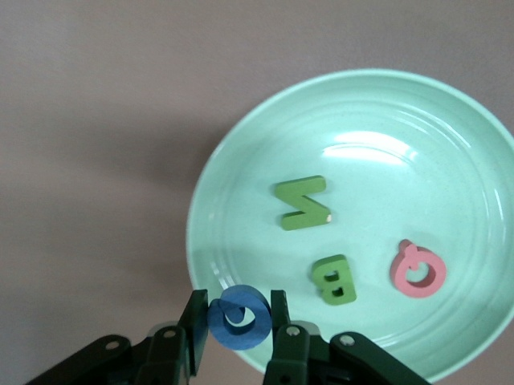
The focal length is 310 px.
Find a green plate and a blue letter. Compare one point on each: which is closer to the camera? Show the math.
Green plate: at (242, 193), depth ≈ 19.3 cm
Blue letter: at (238, 318), depth ≈ 14.3 cm
Comparison: 14.3 < 19.3
Answer: blue letter
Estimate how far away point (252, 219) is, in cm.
19.8
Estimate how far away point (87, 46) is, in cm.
18.7
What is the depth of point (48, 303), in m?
0.223
